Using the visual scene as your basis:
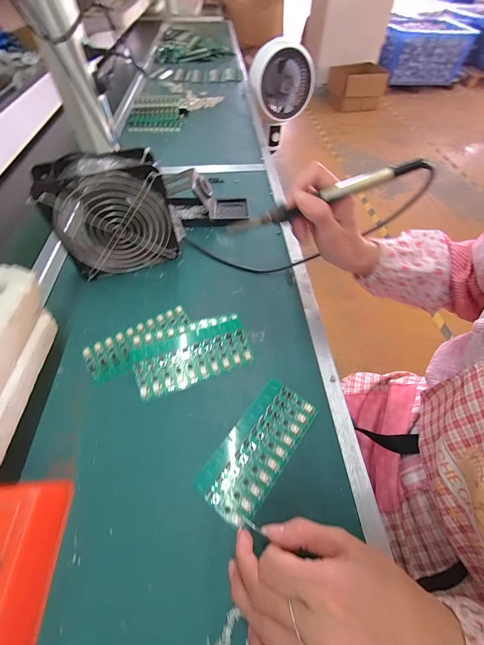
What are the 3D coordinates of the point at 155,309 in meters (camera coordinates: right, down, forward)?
(-0.126, -0.019, 0.403)

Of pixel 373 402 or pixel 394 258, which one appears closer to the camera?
pixel 394 258

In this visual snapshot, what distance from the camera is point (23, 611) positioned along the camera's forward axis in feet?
0.635

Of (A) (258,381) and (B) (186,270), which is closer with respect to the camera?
(A) (258,381)

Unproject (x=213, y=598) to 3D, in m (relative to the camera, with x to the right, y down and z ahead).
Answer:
(-0.023, 0.221, 0.222)

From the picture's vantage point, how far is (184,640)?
0.684 ft

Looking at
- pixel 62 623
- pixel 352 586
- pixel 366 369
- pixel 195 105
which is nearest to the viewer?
pixel 352 586

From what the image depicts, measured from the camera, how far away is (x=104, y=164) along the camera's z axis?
1.071 feet

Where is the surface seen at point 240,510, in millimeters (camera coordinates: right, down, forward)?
(-1, 169, 251)

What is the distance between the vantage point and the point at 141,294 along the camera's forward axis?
41.7 centimetres

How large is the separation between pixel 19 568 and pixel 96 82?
0.668 m

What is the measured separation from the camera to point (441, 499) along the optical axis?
28.4 cm

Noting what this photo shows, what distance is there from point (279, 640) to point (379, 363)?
114.0 cm

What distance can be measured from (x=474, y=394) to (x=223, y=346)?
0.251 meters

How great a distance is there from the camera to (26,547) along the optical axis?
21.4 centimetres

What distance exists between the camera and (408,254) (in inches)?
13.29

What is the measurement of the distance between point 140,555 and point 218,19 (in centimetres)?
276.0

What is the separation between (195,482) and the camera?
270 mm

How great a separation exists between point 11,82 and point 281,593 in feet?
4.741

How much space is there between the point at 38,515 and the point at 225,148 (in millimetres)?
772

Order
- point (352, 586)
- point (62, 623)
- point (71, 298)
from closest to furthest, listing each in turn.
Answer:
point (352, 586)
point (62, 623)
point (71, 298)

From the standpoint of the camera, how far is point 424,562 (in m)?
0.327

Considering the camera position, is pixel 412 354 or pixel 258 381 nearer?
pixel 258 381
